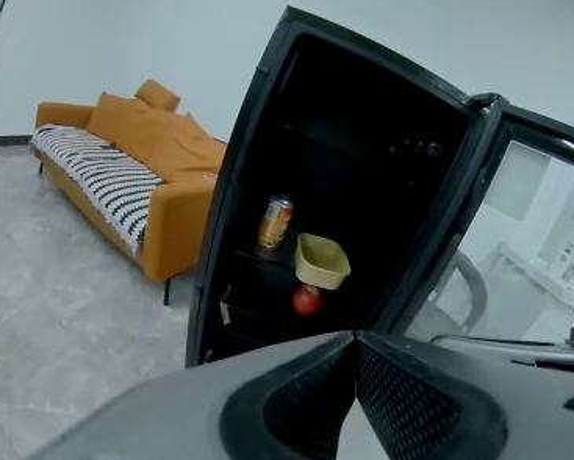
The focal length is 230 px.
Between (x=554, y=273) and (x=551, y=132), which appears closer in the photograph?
(x=551, y=132)

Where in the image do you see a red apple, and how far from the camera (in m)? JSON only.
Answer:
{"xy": [307, 304], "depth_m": 0.568}

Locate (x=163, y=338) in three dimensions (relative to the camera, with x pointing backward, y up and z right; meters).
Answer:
(-0.883, -0.420, -0.497)

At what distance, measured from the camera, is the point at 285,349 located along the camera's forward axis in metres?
0.096

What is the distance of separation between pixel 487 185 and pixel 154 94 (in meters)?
1.894

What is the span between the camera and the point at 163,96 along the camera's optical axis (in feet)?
4.700

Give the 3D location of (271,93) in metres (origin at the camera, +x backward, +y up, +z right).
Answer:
(-0.320, 0.199, -0.031)

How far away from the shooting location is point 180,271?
3.447ft

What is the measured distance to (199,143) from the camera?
1241 mm

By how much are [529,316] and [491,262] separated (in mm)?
347

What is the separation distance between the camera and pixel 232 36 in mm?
1193

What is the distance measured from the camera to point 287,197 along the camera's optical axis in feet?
1.762

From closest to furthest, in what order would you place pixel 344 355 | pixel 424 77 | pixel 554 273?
pixel 344 355, pixel 424 77, pixel 554 273

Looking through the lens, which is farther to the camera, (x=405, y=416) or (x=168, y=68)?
(x=168, y=68)

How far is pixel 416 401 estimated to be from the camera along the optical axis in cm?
6.2

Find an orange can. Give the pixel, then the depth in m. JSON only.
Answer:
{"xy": [274, 224], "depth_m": 0.535}

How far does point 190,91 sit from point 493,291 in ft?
6.754

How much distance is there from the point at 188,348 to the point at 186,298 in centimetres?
63.0

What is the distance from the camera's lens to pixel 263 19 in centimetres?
109.9

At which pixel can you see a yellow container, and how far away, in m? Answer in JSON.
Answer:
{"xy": [324, 260], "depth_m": 0.565}
